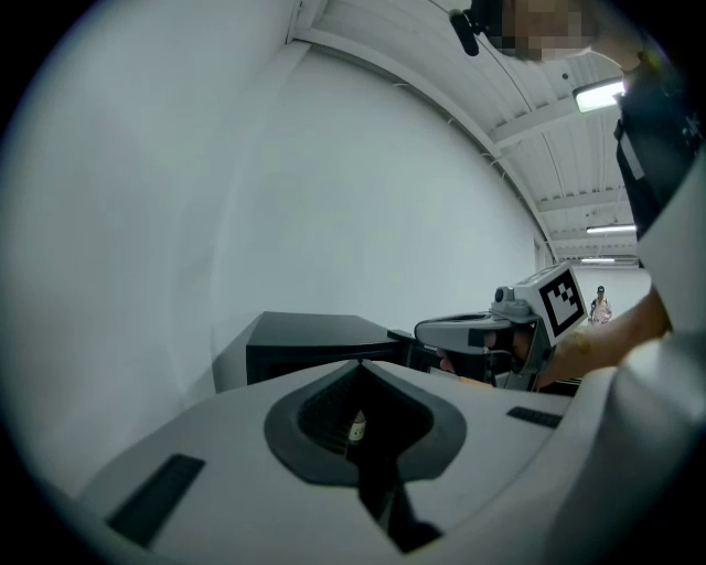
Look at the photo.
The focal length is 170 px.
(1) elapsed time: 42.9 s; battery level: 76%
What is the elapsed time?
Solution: 42.9 s
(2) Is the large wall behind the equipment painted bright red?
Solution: No, the wall is a plain pale white or grey.
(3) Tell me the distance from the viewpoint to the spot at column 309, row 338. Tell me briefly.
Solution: 34.0 cm or so.
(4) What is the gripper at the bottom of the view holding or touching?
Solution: It doesn't appear to be holding anything that can be clearly seen.
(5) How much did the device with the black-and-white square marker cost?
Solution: Can't tell from the photo.
